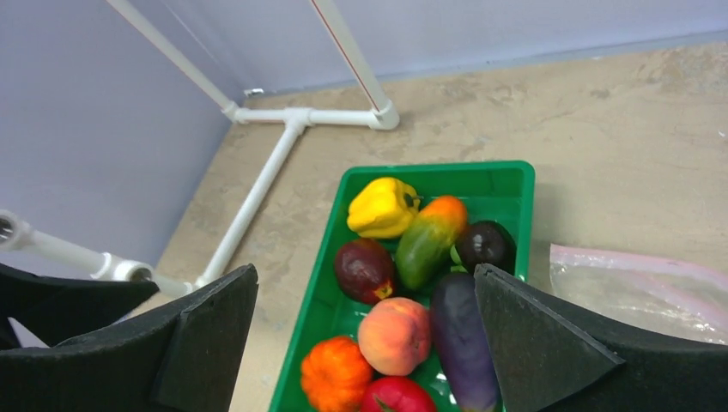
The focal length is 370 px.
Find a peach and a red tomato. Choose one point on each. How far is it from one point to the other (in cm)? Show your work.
Peach: at (395, 341), depth ~ 36.2 cm
Red tomato: at (392, 395), depth ~ 34.9 cm
Difference in the image plane ~ 4.7 cm
Depth difference = 36.2 - 34.9 = 1.3 cm
Distance = sqrt(difference in the image plane**2 + depth difference**2) = sqrt(4.7**2 + 1.3**2) = 4.9 cm
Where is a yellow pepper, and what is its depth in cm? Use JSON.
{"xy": [385, 206], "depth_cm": 45.6}
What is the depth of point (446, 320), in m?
0.360
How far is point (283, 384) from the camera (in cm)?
40.5
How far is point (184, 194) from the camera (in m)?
0.758
